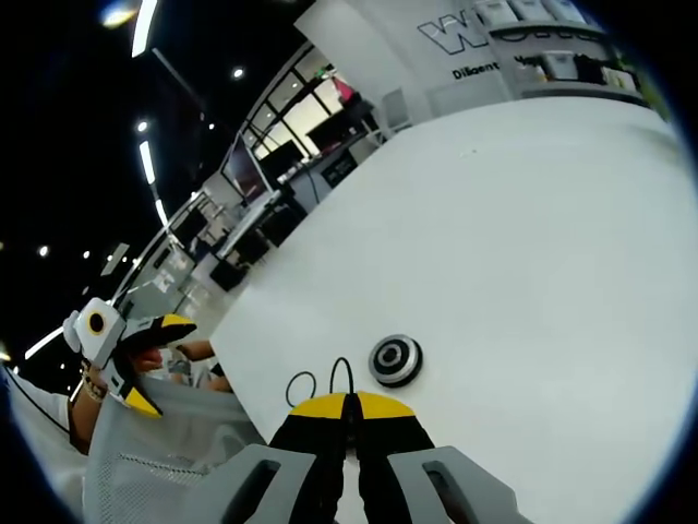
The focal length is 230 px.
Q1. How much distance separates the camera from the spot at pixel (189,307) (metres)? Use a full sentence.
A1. Relative to the camera, the spot at pixel (189,307) sits at a depth of 3.381 m.

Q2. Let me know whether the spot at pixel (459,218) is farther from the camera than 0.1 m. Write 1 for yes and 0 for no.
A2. 1

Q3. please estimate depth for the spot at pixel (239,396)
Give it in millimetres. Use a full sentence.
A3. In camera coordinates, the spot at pixel (239,396) has a depth of 269 mm.

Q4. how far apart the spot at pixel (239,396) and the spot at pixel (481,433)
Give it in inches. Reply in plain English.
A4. Straight-line distance, the spot at pixel (239,396) to the spot at pixel (481,433): 11.9 in.

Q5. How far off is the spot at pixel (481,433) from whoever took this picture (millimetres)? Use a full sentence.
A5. Along the camera's viewing axis, the spot at pixel (481,433) is 108 mm out.

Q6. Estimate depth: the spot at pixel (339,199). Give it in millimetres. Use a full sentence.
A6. Relative to the camera, the spot at pixel (339,199) sits at a depth of 605 mm.

